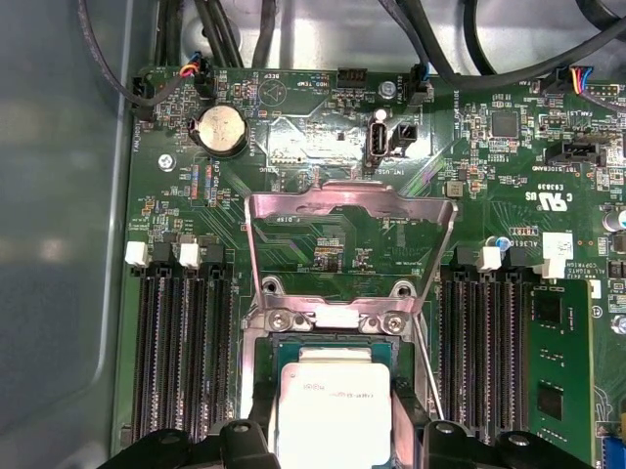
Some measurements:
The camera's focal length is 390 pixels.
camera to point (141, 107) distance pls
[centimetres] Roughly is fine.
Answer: 16 cm
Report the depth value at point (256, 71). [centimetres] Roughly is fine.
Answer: 17 cm
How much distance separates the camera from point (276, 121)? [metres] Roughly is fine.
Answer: 0.17 m
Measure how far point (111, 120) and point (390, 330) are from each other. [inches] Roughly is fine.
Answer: 6 in
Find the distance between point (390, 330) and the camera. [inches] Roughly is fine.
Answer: 6 in
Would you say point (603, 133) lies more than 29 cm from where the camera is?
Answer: No
